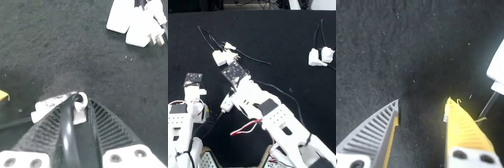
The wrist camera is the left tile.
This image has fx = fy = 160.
From the viewpoint of this photo, the white plug at (80, 107) is thirteen centimetres away.
From the viewpoint of this photo, the point at (105, 152) is eight centimetres away.
From the viewpoint of this photo, the point at (151, 65) is twenty-two centimetres away.
From the viewpoint of this photo, the loose plugs at (140, 30) is twenty centimetres away.
From the viewpoint of this photo, the prongs at (157, 37) is nineteen centimetres away.
From the viewpoint of this photo, the point at (21, 22) is twenty-two centimetres away.
The point at (42, 39) sits twenty-two centimetres from the camera.
Relative to the camera, the point at (23, 72) sits at a depth of twenty-one centimetres.
